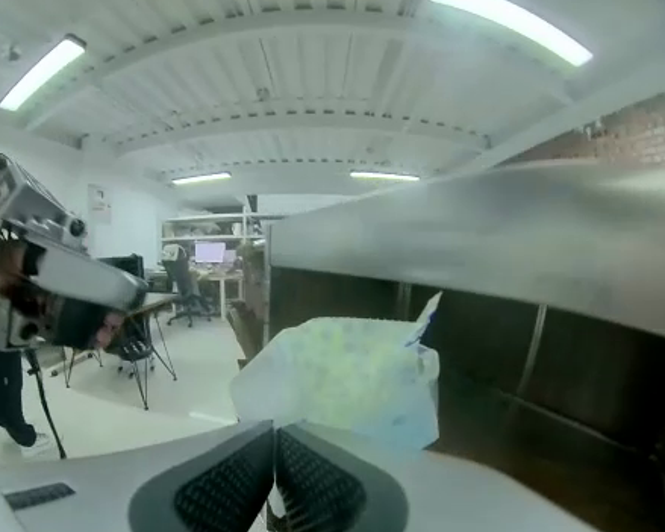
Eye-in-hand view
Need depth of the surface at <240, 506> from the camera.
~2 in
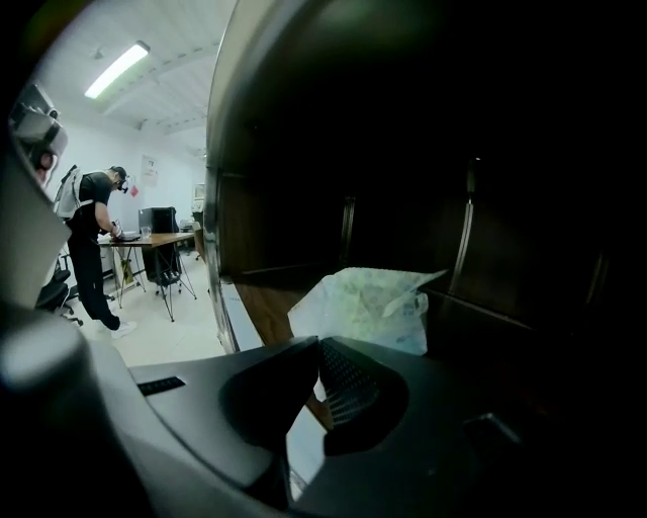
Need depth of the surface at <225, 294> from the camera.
~9 in
